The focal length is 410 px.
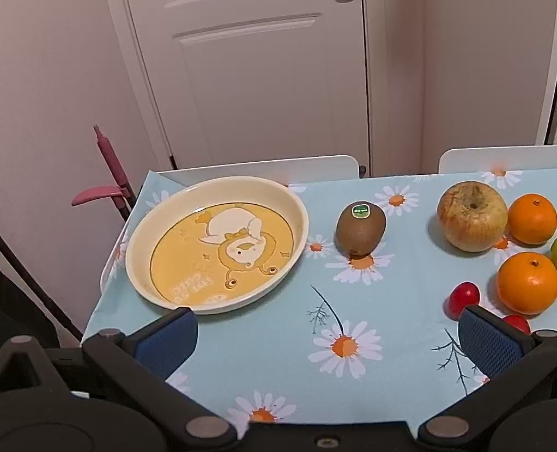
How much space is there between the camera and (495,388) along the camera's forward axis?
6.7 cm

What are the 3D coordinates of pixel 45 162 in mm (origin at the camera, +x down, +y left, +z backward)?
(-154, 596, -902)

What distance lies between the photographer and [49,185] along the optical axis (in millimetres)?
918

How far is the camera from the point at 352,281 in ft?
1.285

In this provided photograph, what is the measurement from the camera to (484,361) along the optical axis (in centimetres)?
11.2

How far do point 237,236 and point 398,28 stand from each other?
1026 mm

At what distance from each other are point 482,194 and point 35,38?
1.035 meters

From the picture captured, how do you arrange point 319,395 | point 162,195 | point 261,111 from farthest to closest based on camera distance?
point 261,111, point 162,195, point 319,395

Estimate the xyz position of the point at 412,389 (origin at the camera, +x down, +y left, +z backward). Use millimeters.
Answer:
(133, -104, -295)

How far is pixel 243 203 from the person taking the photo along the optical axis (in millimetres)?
495

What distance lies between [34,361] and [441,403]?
0.292 meters

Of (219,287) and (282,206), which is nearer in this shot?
(219,287)

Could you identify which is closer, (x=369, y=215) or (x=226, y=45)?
(x=369, y=215)

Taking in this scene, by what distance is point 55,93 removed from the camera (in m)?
0.927

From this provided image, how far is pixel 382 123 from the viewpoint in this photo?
1385 mm

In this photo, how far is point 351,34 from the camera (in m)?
1.178

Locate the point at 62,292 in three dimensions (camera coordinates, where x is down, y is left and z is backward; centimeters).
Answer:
(17.2, 56.5, -94.1)

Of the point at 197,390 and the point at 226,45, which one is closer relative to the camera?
the point at 197,390

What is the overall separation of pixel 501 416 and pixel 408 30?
4.334ft

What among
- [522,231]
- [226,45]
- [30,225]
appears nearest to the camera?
[522,231]

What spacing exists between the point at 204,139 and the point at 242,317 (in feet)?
3.964

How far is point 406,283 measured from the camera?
377mm

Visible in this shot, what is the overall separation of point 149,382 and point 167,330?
50mm
